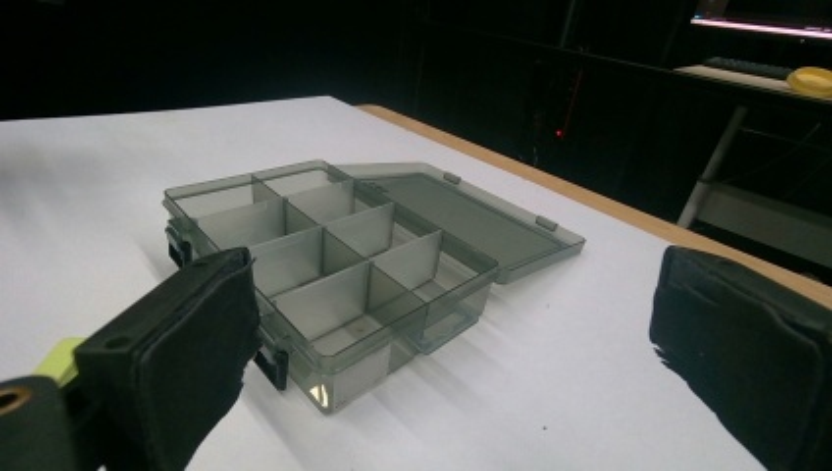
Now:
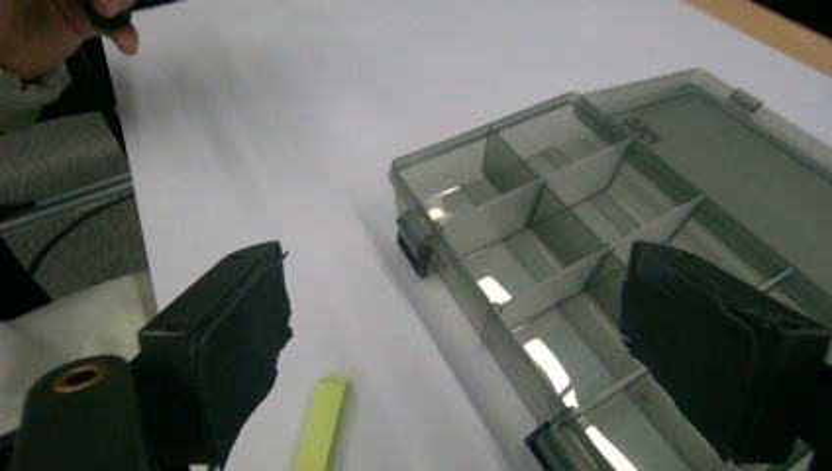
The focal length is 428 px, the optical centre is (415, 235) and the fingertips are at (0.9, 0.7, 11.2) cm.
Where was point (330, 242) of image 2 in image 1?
[109, 263]
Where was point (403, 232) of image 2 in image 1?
[171, 239]
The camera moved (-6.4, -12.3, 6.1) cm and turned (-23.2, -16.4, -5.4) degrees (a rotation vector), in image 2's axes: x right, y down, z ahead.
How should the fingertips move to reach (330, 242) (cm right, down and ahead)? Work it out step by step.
Same point in image 1: (109, 263)
Lens distortion: small
Corrected for the turn = (109, 263) rotated by (23.2, 16.4, 5.4) degrees = (261, 70)
Parallax in y = 70 - 242 = -172 px
Pixels from centre = 70 - 235 = -165 px
Depth = (focal length * move down - pixels from centre * move ahead) / parallax = (428 * (-12.3) - (-165) * 6.1) / (-172) = (-5264.4 - (-1006.5)) / (-172) = -4257.9 / (-172) = 24.8 cm
Right of the camera = (x - centre x) * depth / focal length = (330 - 415) * 24.8 / 428 = -4.9 cm
Down from the camera = (y - centre y) * depth / focal length = (242 - 235) * 24.8 / 428 = 0.4 cm
Offset = (right, down, depth) - fingertips = (-4.9, 0.4, 24.8) - (0.9, 0.7, 11.2) = (-5.8, -0.3, 13.6) cm
Between the fingers? no
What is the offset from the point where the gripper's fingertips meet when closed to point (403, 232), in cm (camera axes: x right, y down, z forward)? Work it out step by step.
Same point in image 1: (171, 239)
Lens distortion: small
Corrected for the turn = (171, 239) rotated by (23.2, 16.4, 5.4) degrees = (310, 48)
Parallax in y = 48 - 232 = -184 px
Pixels from centre = 48 - 235 = -187 px
Depth = (focal length * move down - pixels from centre * move ahead) / parallax = (428 * (-12.3) - (-187) * 6.1) / (-184) = (-5264.4 - (-1140.7)) / (-184) = -4123.7 / (-184) = 22.4 cm
Right of the camera = (x - centre x) * depth / focal length = (403 - 415) * 22.4 / 428 = -0.6 cm
Down from the camera = (y - centre y) * depth / focal length = (232 - 235) * 22.4 / 428 = -0.2 cm
Offset = (right, down, depth) - fingertips = (-0.6, -0.2, 22.4) - (0.9, 0.7, 11.2) = (-1.5, -0.9, 11.2) cm
Between the fingers? no
